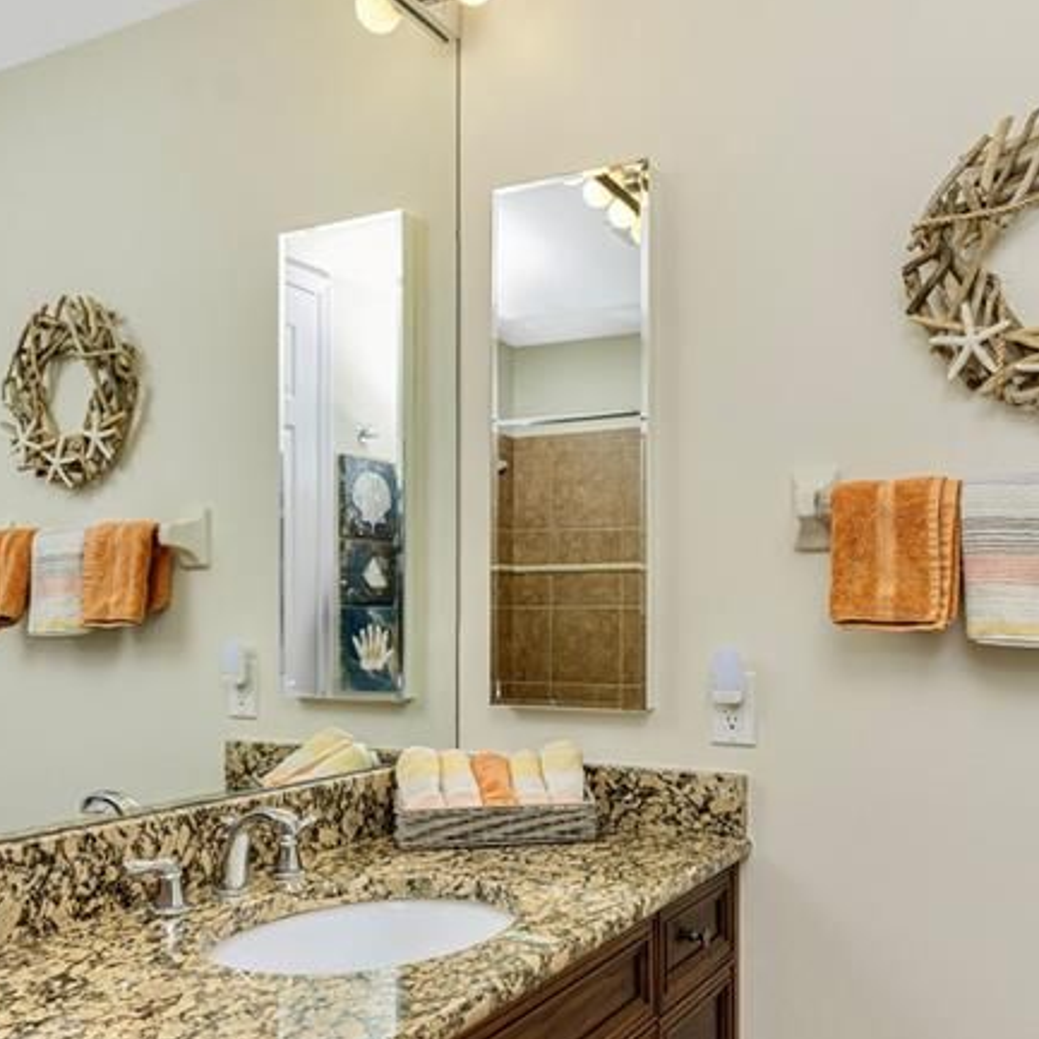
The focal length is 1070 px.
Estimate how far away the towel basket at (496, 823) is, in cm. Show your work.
Endpoints: (394, 831), (599, 823)
Actual size ≈ 35.7 cm
Apparent size = √((599 - 394)² + (831 - 823)²) = 205 px
Depth = focal length · actual size / apparent size = 1070 · 35.7 / 205 = 186.3 cm
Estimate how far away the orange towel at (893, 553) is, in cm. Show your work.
Endpoints: (897, 477), (897, 629)
Actual size ≈ 23.7 cm
Apparent size = 629 - 477 = 152 px
Depth = focal length · actual size / apparent size = 1070 · 23.7 / 152 = 166.8 cm
